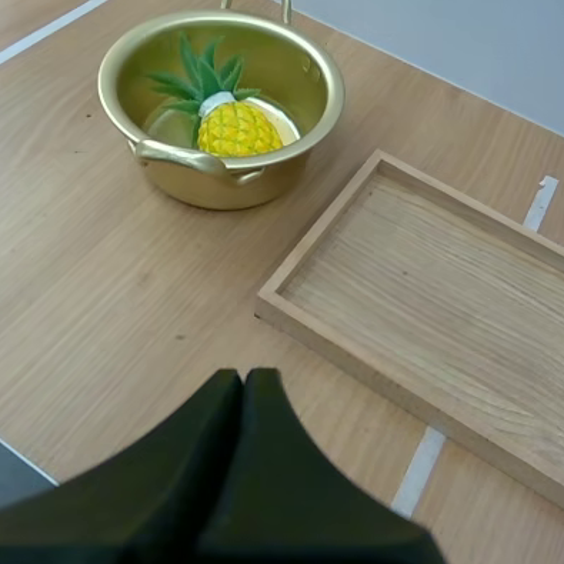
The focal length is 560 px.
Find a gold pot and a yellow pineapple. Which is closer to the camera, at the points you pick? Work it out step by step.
Gold pot: pixel (297, 79), depth ≈ 44.1 cm
Yellow pineapple: pixel (234, 126), depth ≈ 37.7 cm
Depths: 37.7 < 44.1
Answer: yellow pineapple
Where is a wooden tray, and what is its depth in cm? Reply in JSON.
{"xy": [551, 366], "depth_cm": 35.5}
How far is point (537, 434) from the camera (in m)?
0.328
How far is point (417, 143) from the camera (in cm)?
47.5
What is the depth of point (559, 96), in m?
0.485
